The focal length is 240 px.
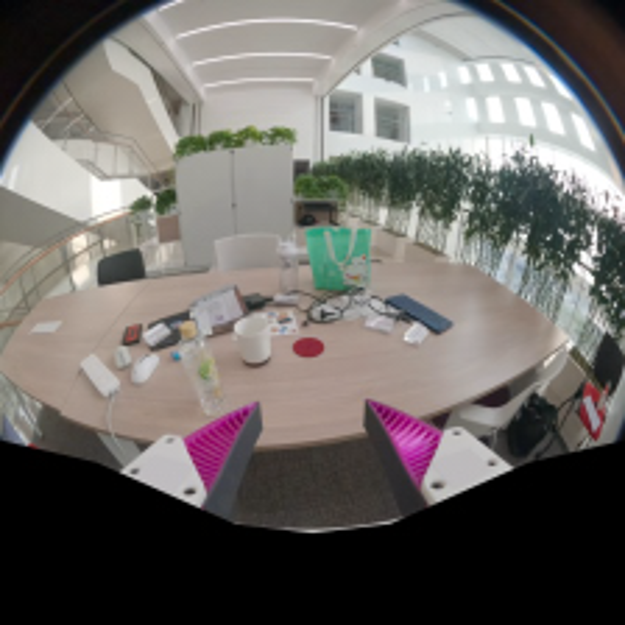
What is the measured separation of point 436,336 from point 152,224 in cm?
379.3

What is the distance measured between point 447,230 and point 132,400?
352.9 centimetres

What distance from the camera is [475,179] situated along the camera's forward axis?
2.091 meters

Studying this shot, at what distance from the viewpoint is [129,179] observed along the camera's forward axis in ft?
12.751

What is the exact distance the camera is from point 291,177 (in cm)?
288.9

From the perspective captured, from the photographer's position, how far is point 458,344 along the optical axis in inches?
27.07

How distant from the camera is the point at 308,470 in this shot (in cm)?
98.7

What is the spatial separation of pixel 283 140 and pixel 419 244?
97.34 inches

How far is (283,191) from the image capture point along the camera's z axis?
2956mm

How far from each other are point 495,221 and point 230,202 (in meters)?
3.266

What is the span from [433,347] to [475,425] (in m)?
0.283

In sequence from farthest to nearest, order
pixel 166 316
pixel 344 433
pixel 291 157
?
1. pixel 291 157
2. pixel 166 316
3. pixel 344 433

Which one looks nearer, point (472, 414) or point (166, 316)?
point (472, 414)

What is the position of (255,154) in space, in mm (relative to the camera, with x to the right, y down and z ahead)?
(-747, -2031, 2641)

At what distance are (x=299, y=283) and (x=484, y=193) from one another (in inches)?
101.30

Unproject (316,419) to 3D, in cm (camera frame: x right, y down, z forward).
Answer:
(0.8, 22.7, 47.6)

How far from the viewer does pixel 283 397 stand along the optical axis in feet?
1.739

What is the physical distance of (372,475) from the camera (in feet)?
3.093

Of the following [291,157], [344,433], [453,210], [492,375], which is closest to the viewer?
[344,433]

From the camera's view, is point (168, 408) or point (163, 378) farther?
point (163, 378)

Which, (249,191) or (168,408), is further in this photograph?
(249,191)

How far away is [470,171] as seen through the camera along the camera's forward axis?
84.15 inches

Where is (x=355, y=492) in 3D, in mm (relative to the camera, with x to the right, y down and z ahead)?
(195, 825, 867)
